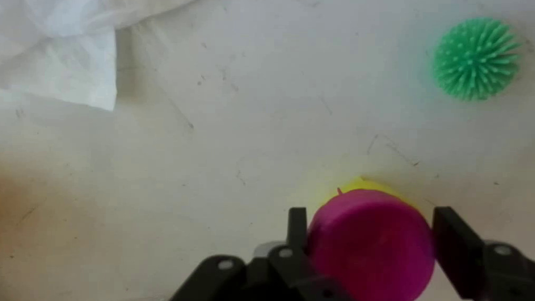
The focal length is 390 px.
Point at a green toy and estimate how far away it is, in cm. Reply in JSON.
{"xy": [477, 59], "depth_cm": 18.0}
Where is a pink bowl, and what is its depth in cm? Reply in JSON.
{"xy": [373, 255], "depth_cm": 18.2}
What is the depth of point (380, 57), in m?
0.198
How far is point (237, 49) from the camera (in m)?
0.188
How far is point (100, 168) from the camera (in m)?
0.205
